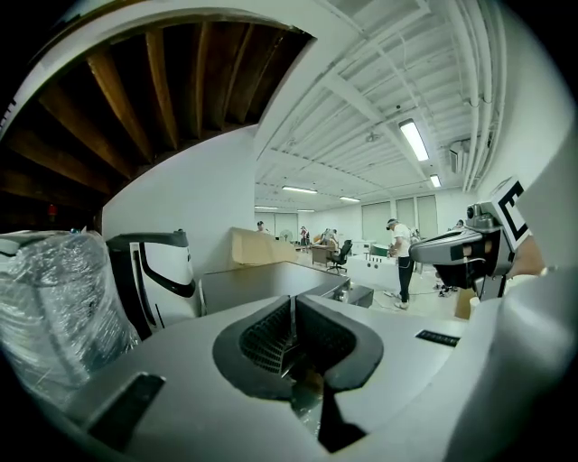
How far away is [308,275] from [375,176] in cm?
393.6

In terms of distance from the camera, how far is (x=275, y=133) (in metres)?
1.526

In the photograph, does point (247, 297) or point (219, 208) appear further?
point (219, 208)

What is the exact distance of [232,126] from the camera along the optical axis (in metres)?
1.293

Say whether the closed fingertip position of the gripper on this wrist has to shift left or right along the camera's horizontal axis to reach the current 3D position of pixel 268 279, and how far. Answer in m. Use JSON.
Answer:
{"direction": "left", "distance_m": 0.110}

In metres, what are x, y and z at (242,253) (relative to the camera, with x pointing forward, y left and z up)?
(0.908, 0.331, -0.165)

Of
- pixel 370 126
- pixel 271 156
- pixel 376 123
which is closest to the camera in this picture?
pixel 376 123

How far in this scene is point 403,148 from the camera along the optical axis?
5.340 ft

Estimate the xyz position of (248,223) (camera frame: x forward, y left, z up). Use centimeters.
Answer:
(163.9, 51.1, 7.5)

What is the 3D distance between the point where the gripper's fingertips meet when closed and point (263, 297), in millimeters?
380

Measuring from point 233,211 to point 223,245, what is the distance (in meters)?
0.409

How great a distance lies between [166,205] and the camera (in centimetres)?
104.6

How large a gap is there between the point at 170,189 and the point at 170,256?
749mm

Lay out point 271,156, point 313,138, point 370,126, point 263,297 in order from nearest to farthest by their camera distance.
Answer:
point 263,297 → point 370,126 → point 313,138 → point 271,156

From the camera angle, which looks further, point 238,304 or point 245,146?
point 245,146

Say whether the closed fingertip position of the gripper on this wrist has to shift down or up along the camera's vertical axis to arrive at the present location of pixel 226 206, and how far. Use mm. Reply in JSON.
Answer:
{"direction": "up", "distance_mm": 316}

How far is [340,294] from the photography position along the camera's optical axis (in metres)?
0.519

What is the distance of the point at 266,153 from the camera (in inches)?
91.34

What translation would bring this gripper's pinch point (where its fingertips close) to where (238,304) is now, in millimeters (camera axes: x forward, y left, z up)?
(266, 167, -180)

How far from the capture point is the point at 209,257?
1.323 metres

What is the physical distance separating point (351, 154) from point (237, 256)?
2.813m

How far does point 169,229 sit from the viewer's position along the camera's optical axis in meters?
1.073

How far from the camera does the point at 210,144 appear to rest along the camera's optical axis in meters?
1.250

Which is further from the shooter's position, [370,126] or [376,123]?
[370,126]

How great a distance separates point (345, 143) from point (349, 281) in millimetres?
2374

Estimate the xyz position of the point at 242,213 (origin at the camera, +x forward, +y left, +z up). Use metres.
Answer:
(1.579, 0.573, 0.192)

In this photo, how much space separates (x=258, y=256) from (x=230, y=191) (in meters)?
0.937
